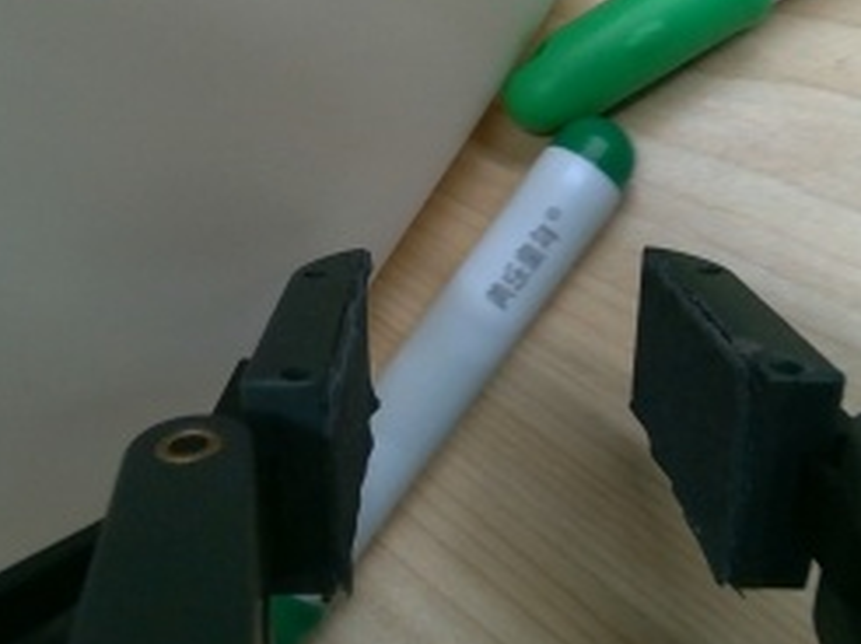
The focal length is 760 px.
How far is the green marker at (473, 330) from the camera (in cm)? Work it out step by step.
Physical size ≈ 1.4 cm
Opposite edges: (435, 303), (506, 355)
Size in pixels = √((506 − 435)² + (355 − 303)²) = 88 px
Distance from the camera = focal length × physical size ÷ size in pixels = 760 × 1.4 ÷ 88 = 12.1 cm
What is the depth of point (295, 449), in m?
0.072
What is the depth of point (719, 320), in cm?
7.9
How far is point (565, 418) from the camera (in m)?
0.124
